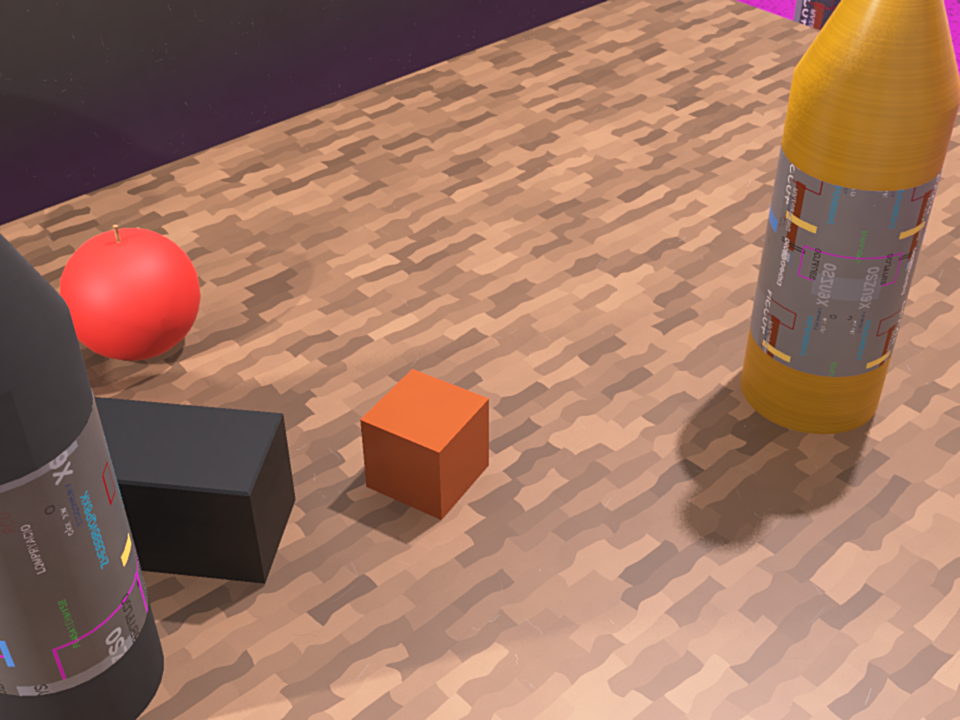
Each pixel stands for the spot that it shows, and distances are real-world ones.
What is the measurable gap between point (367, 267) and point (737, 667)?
364 mm

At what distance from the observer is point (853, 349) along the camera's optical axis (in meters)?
0.597

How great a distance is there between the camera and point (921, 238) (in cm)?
57.4

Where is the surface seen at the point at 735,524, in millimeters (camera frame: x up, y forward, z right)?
(-81, 582, 126)

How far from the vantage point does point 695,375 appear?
67.3 centimetres

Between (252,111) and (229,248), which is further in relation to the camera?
(252,111)

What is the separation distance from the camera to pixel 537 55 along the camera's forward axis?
1.016m

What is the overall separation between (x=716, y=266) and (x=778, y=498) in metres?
0.210

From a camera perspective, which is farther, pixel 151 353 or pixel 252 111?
pixel 252 111

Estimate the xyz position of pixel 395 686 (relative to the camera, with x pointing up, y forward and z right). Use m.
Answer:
(-0.141, 0.508, -0.036)

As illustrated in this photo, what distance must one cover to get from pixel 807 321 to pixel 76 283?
39.0 centimetres

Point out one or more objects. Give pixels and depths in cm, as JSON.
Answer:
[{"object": "cube", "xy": [426, 443], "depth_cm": 56.1}]

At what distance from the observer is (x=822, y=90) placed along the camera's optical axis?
53.0 cm

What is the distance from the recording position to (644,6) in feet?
3.610

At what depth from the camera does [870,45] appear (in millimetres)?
513

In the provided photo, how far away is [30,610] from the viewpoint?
1.408 ft

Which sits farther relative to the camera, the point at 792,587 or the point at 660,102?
the point at 660,102

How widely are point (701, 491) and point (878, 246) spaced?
149 millimetres
